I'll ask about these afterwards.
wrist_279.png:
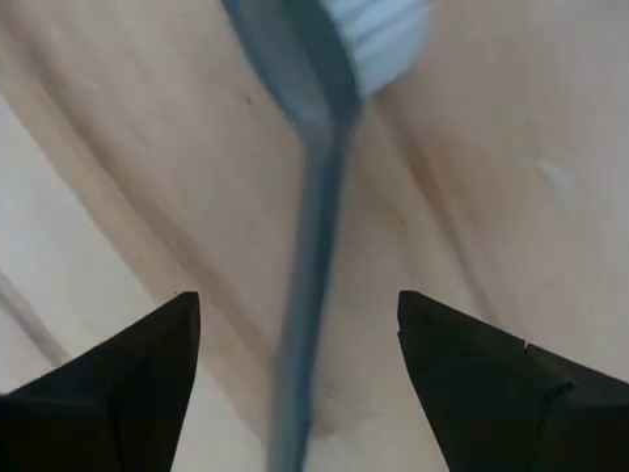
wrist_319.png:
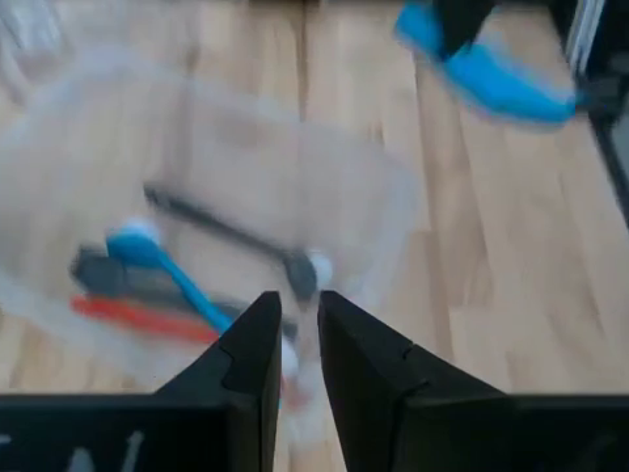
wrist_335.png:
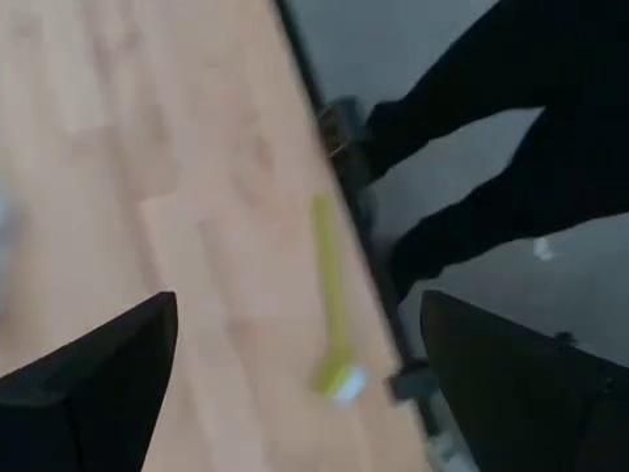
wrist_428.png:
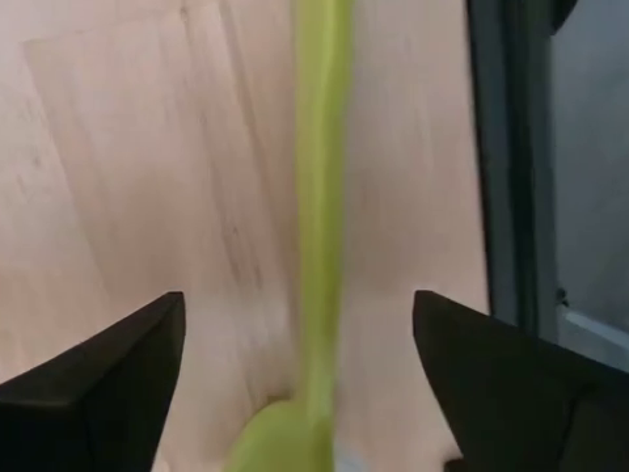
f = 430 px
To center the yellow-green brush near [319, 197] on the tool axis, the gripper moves 0cm right and 3cm up.
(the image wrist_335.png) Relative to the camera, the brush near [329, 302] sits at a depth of 42cm.
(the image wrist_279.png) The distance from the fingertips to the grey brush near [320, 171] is 4cm.
